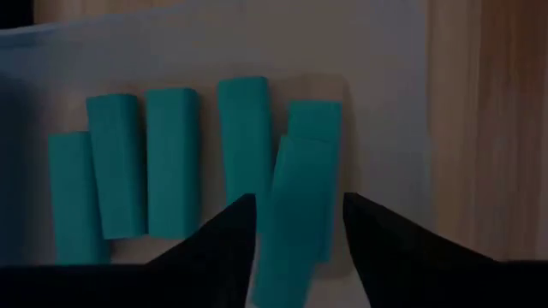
[request] If the cyan blocks slid into the cyan block seen at column 294, row 213, which way would the cyan block seen at column 294, row 213 get knocked from the camera's view, left or right?
[reply] right
[request] If a laser pointer's dot moved from the cyan block seen at column 294, row 213 to the cyan blocks on a screen displaying this picture, would it travel left or right?
[reply] left
